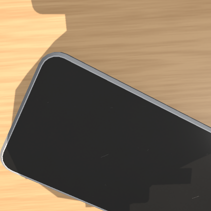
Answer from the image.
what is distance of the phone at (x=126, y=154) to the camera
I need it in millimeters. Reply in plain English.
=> The phone at (x=126, y=154) is at a depth of 130 mm.
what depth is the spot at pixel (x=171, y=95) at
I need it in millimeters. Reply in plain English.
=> From where the picture was taken, the spot at pixel (x=171, y=95) is about 132 mm away.
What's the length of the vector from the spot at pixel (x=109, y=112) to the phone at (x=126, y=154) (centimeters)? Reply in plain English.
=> The distance of the spot at pixel (x=109, y=112) from the phone at (x=126, y=154) is about 2.4 cm.
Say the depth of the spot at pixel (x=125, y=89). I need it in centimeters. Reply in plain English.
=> From where the picture was taken, the spot at pixel (x=125, y=89) is about 12.2 cm away.
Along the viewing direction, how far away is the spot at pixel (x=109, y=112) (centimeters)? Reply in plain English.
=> The depth of the spot at pixel (x=109, y=112) is 12.4 cm.
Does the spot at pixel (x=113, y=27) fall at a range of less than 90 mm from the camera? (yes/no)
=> No.
